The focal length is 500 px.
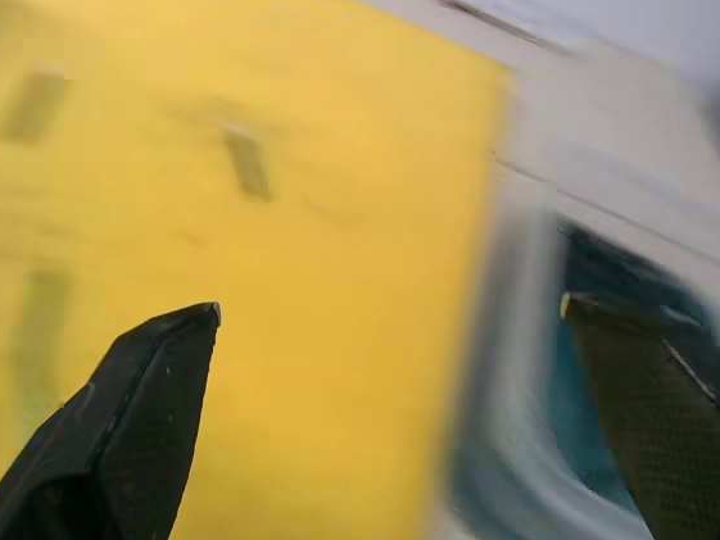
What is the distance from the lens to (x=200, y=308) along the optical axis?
96 millimetres

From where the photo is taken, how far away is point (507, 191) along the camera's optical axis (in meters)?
0.310

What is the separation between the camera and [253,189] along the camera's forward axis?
0.236 meters

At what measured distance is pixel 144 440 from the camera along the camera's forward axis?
6.6cm

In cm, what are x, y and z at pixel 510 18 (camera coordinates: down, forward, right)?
(-26.3, 52.2, 15.7)

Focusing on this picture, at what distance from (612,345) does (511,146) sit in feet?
0.960

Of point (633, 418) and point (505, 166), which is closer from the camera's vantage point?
point (633, 418)

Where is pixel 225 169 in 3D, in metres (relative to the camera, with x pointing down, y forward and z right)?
(-0.047, 0.237, -0.064)

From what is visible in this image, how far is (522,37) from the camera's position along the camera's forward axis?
0.504m

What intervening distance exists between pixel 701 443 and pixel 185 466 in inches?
2.95

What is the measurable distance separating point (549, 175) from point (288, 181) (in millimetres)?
195

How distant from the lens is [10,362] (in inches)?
5.97

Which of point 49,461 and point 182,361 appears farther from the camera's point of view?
point 182,361

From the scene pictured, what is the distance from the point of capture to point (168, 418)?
7.5 cm

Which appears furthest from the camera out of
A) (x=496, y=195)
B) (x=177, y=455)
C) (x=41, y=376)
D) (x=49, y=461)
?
(x=496, y=195)

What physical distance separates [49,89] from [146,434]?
0.233 m

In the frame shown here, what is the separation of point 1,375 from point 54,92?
0.490 ft

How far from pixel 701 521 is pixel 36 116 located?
0.266 meters

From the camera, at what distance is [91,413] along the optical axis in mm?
62

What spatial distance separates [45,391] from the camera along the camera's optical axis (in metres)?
0.149

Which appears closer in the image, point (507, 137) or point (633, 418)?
point (633, 418)

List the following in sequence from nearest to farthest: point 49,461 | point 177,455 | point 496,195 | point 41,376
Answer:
point 49,461
point 177,455
point 41,376
point 496,195

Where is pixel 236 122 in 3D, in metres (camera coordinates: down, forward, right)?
(-0.077, 0.261, -0.065)
